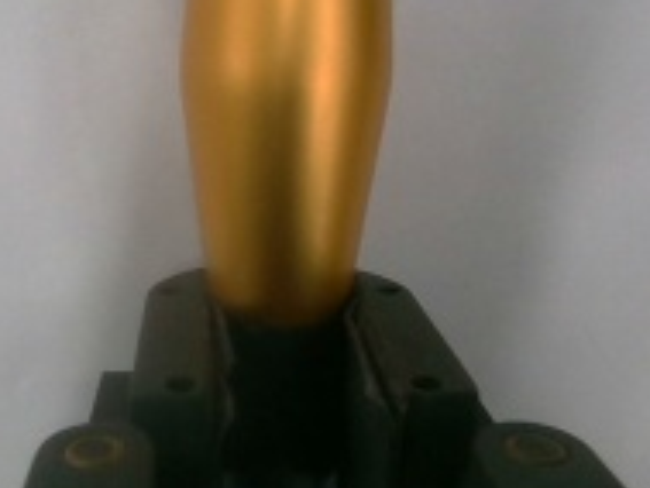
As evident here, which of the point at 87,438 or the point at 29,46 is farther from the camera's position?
the point at 29,46

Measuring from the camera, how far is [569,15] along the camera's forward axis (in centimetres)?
12.2

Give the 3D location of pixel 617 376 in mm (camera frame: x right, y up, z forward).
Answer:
(46, -21, 127)

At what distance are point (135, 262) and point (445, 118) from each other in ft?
0.169

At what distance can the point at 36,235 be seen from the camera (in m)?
0.104

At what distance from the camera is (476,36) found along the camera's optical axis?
0.119m

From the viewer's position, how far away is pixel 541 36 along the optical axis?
122mm

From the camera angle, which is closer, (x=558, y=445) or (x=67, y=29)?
(x=558, y=445)

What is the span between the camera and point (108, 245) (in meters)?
0.107

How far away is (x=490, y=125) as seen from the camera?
0.120 m

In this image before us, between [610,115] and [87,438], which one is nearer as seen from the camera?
[87,438]

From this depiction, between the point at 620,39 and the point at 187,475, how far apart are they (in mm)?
96

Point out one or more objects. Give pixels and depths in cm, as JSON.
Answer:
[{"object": "gold ferrule", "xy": [287, 132], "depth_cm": 7.7}]

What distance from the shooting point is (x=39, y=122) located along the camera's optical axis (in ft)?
0.341

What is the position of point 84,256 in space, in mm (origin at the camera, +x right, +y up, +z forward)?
(-35, -2, 106)

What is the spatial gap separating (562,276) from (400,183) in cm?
3.0

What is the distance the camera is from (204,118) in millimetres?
79

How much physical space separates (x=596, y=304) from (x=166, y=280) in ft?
0.223
